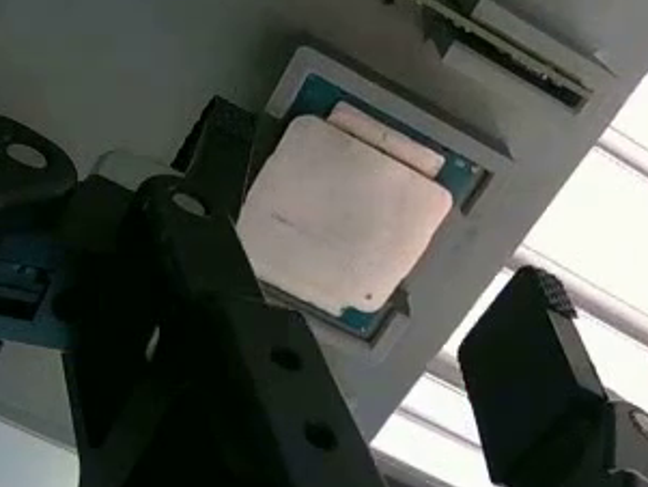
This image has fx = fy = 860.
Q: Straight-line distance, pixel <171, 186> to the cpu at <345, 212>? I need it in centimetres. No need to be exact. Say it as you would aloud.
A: Nine centimetres.
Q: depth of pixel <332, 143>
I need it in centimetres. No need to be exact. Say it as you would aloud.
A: Nineteen centimetres.
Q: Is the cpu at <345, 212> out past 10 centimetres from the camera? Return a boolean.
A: True
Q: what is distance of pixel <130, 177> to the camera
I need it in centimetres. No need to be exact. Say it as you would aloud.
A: Thirteen centimetres.
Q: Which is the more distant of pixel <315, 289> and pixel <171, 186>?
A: Pixel <315, 289>.
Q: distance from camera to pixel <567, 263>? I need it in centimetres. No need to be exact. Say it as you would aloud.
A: Twenty-three centimetres.
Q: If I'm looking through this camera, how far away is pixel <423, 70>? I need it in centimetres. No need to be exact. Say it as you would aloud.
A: Twenty centimetres.
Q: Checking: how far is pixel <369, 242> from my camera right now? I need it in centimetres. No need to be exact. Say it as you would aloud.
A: Twenty centimetres.
